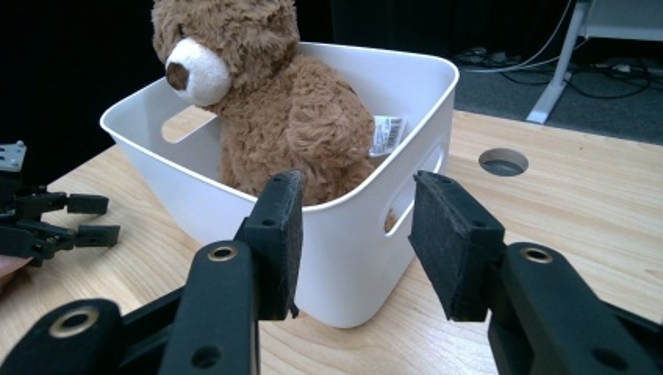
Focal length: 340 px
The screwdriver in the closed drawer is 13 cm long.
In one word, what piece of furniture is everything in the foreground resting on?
Table
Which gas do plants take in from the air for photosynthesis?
Plants take in carbon dioxide for photosynthesis.
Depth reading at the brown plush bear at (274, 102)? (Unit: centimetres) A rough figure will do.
28 cm
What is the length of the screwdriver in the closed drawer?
The screwdriver is 13 cm long.
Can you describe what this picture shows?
A brown teddy bear sits in a white plastic bin on a light wooden table, with black gripper fingers in the foreground and another gripper at the left.
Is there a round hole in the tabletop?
Yes, there is a round hole in the tabletop.
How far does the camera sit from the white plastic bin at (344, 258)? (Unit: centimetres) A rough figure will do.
19 cm
